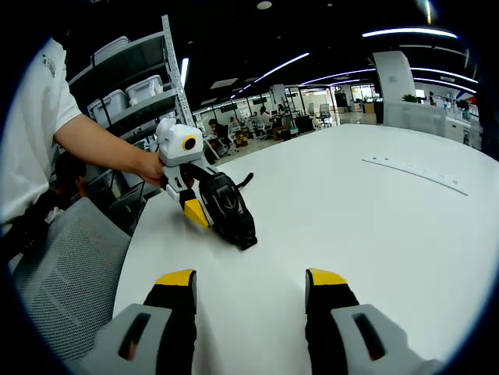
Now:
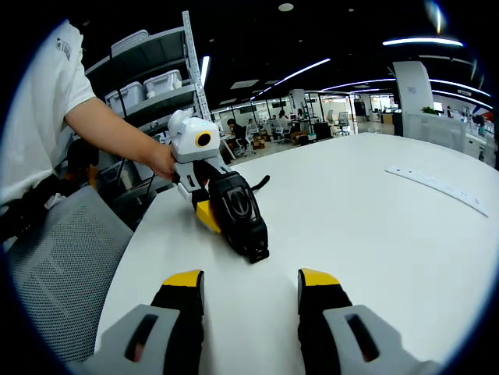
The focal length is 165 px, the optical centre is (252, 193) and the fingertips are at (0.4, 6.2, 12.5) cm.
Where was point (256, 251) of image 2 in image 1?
[246, 238]
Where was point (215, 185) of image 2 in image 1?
[207, 185]
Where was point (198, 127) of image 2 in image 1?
[184, 133]
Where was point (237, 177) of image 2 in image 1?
[224, 177]
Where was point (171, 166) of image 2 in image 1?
[160, 170]
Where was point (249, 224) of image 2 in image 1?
[238, 216]
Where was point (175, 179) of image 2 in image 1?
[162, 183]
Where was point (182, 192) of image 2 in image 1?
[171, 194]
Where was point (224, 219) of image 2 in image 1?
[216, 214]
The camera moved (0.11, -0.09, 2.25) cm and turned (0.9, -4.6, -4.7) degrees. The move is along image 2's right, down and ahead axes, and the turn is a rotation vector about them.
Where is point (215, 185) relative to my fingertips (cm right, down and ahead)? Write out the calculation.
In image 1: (207, 185)
Lens distortion: small
Corrected for the turn = (207, 185) rotated by (-0.9, 4.6, 4.7) degrees = (222, 185)
Disparity in x = 222 - 215 = 7 px, too small to triangulate
Estimated depth: about 18.0 cm
Right of the camera = (x - centre x) * depth / focal length = (215 - 252) * 18.0 / 165 = -4.0 cm
Down from the camera = (y - centre y) * depth / focal length = (185 - 193) * 18.0 / 165 = -0.9 cm
From the fingertips = (right, down, depth) - fingertips = (-4.0, -0.9, 18.0) - (0.4, 6.2, 12.5) = (-4.4, -7.1, 5.5) cm
Between the fingers? no
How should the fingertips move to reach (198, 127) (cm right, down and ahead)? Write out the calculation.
In image 1: (184, 133)
Lens distortion: too large to triangulate
Estimated depth: about 22.4 cm
Right of the camera: about -8.1 cm
Down from the camera: about -9.8 cm
From the fingertips = (right, down, depth) - fingertips = (-8.1, -9.8, 22.4) - (0.4, 6.2, 12.5) = (-8.5, -16.0, 9.9) cm
Between the fingers? no
